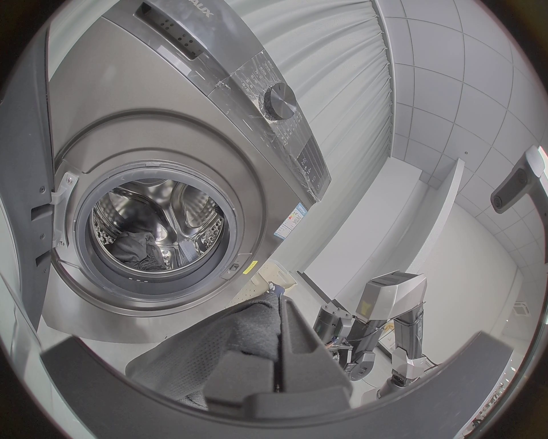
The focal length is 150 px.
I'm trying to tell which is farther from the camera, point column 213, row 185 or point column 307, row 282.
Point column 307, row 282 is more distant.
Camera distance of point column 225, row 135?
That's 190 millimeters.
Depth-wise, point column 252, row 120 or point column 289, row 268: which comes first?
Looks like point column 252, row 120.
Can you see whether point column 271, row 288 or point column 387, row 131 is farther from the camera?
Point column 387, row 131, it's more distant.
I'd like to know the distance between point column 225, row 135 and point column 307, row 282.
approx 2610 millimeters
